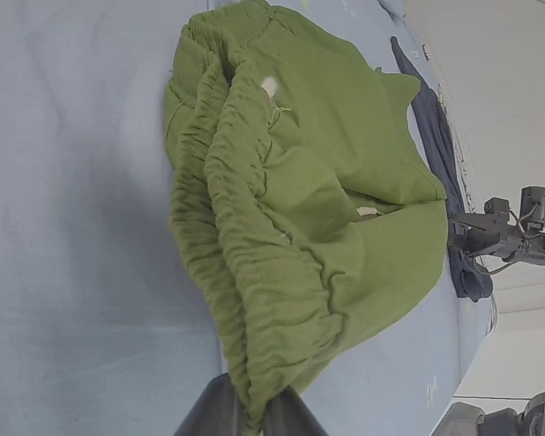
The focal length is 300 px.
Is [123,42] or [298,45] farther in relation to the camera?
[298,45]

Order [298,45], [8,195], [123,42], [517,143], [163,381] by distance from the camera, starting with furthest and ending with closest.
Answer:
[517,143] > [298,45] > [123,42] > [163,381] > [8,195]

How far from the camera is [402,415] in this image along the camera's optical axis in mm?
283

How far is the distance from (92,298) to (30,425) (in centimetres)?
5.7

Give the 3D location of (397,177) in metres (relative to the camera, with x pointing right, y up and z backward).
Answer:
(0.116, 0.037, -0.271)

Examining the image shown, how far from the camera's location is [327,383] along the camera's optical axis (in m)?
0.20

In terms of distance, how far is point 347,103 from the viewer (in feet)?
0.80

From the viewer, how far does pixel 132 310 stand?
4.79 inches

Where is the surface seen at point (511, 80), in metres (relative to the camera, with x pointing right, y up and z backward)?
(0.817, 0.466, -0.833)

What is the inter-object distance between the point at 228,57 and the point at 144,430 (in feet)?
0.61

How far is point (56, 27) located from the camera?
0.12 m

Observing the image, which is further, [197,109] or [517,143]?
[517,143]

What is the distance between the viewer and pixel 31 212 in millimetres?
100

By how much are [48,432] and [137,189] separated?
113 mm

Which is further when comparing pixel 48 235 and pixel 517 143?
pixel 517 143

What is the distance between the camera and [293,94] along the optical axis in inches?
8.09

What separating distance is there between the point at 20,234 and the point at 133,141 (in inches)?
2.75

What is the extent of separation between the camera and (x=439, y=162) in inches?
25.79

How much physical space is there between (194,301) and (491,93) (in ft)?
3.90

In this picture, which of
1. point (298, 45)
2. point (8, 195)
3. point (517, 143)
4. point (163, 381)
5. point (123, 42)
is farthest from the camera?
point (517, 143)

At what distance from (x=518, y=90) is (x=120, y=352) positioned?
123.5cm

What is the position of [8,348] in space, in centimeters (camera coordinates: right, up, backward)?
(-9.6, -4.8, -8.2)

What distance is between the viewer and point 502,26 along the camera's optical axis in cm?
84.0
